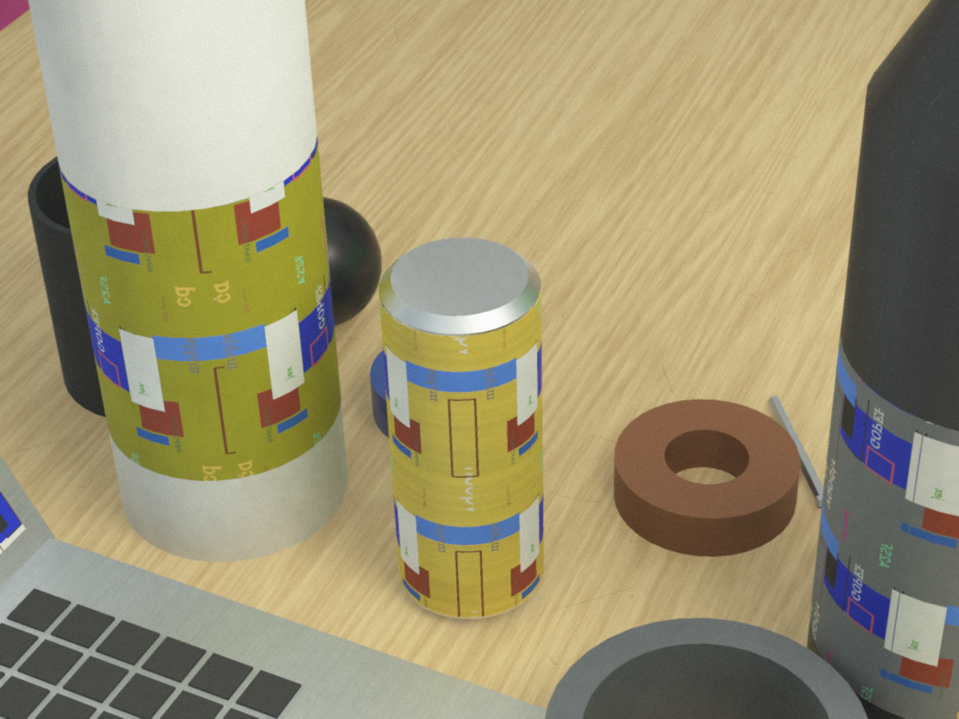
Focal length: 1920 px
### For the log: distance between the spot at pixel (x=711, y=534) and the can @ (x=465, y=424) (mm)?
about 125 mm

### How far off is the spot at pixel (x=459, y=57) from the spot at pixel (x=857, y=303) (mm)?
about 523 mm

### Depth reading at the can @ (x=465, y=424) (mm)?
about 627 mm

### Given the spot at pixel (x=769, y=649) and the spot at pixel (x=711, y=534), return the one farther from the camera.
the spot at pixel (x=711, y=534)

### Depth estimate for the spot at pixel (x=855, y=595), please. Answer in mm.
about 580 mm

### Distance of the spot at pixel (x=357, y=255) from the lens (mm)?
about 799 mm

